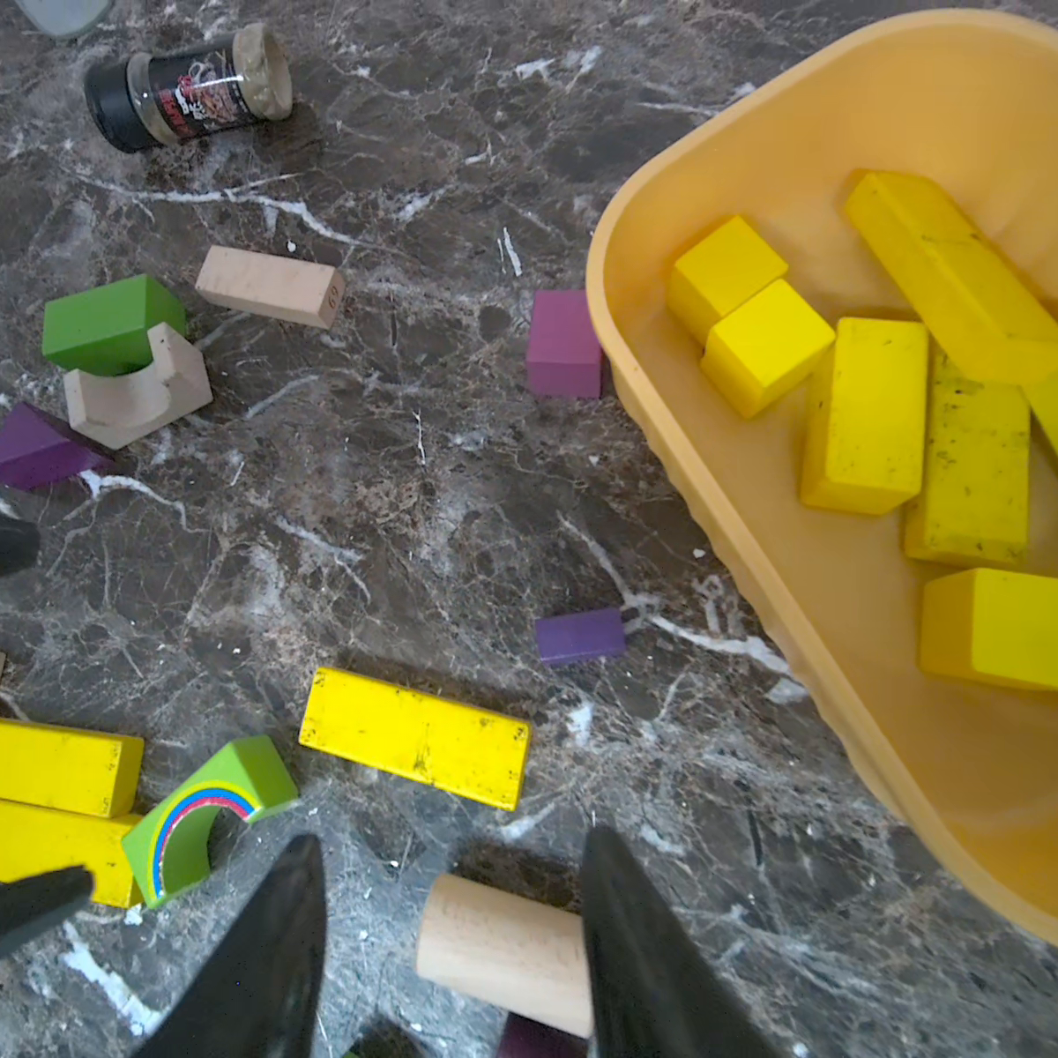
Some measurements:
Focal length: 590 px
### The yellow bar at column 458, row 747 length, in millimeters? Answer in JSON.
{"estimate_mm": 89}

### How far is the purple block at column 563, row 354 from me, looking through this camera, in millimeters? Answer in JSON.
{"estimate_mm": 235}

